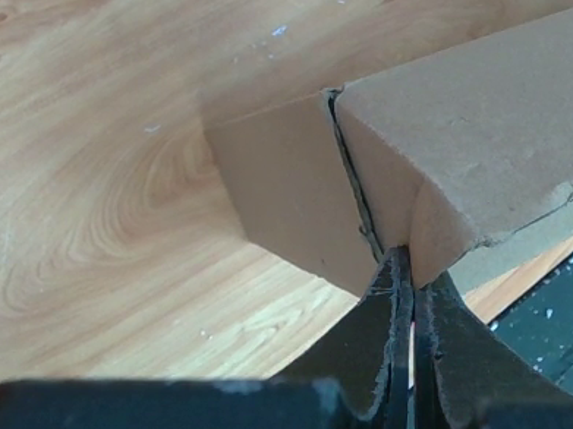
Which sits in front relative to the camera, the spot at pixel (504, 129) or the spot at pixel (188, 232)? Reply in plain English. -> Checking the spot at pixel (504, 129) against the spot at pixel (188, 232), the one with less depth is the spot at pixel (504, 129).
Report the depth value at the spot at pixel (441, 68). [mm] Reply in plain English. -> The range from the camera to the spot at pixel (441, 68) is 159 mm.
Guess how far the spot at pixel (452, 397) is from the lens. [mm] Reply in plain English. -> From where the picture was taken, the spot at pixel (452, 397) is about 68 mm away.
